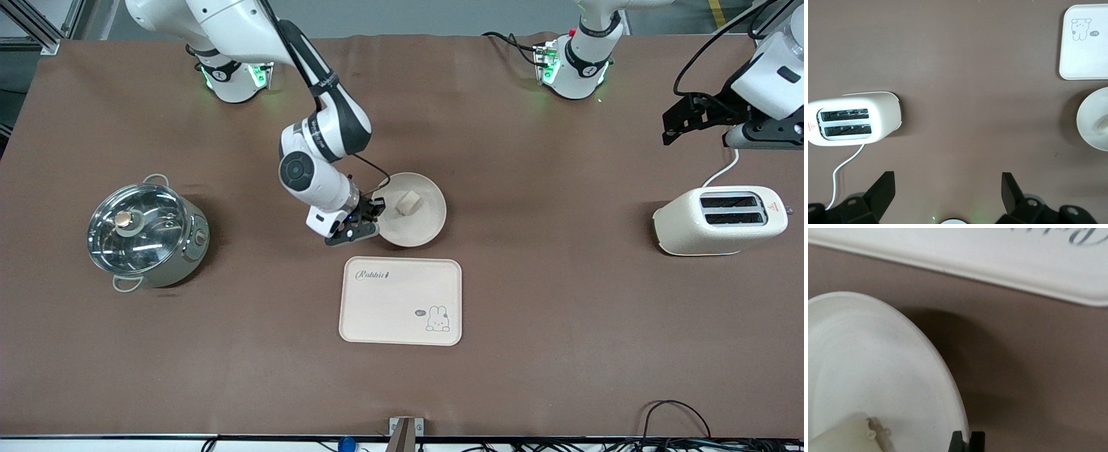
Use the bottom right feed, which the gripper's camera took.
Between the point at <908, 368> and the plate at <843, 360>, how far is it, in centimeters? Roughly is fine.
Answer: 6 cm.
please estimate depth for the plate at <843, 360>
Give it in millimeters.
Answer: 213 mm.
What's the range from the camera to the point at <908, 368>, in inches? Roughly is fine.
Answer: 7 in.
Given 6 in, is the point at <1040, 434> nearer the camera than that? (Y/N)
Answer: N.
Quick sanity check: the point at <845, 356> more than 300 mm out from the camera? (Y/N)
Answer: N.
